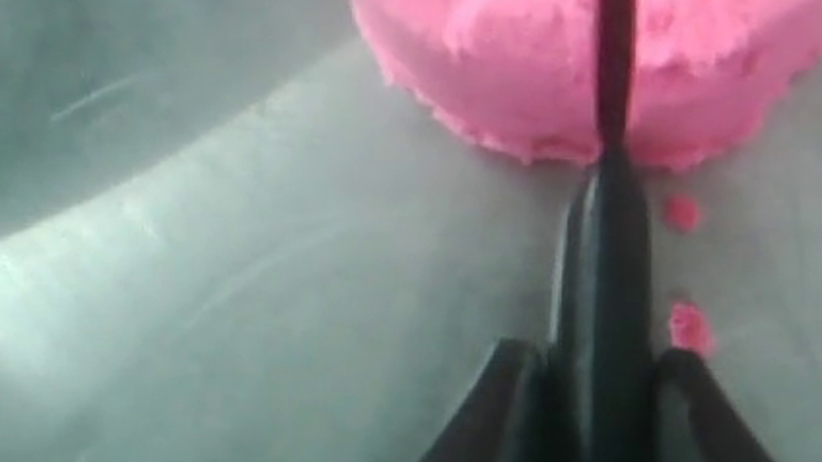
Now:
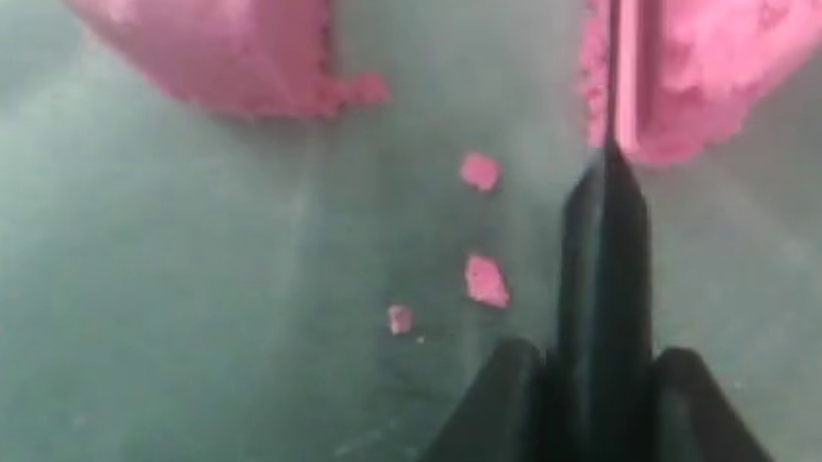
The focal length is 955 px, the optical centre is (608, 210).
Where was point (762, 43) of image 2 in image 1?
moved
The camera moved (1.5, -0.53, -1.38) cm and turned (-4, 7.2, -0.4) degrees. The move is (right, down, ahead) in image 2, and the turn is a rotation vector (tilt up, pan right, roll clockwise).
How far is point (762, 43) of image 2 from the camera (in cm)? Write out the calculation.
Same point in image 1: it moved, so can't triangulate
Depth ≈ 12.4 cm
